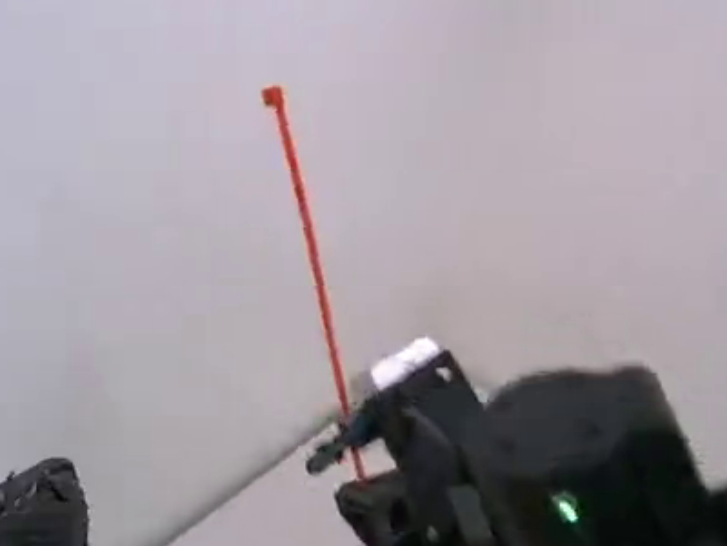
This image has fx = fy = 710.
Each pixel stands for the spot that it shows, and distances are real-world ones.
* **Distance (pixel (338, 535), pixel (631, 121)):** 0.61 m.
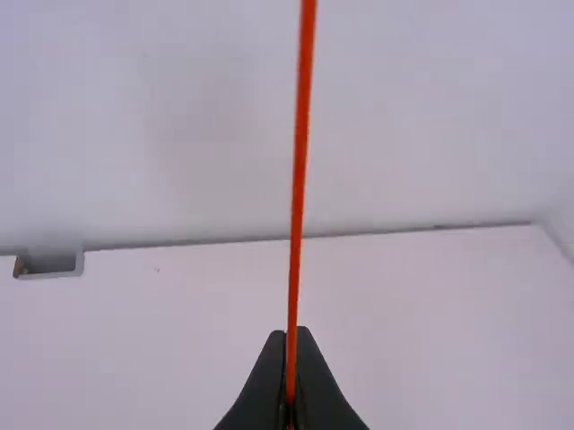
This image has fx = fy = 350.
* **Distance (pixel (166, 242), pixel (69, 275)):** 0.11 m.
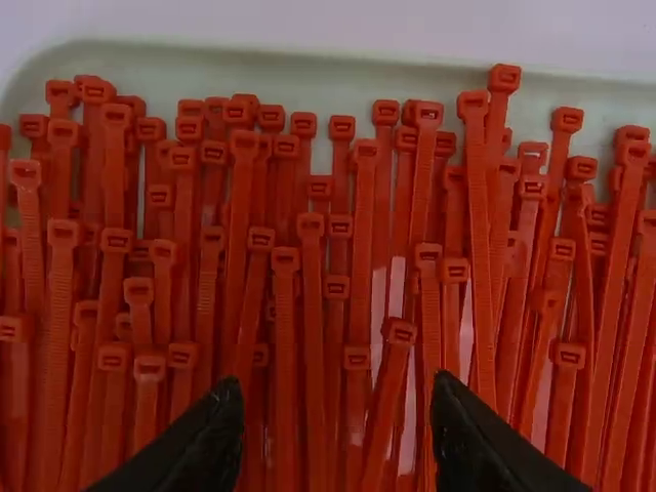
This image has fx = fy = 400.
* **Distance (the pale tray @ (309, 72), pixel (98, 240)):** 0.09 m.
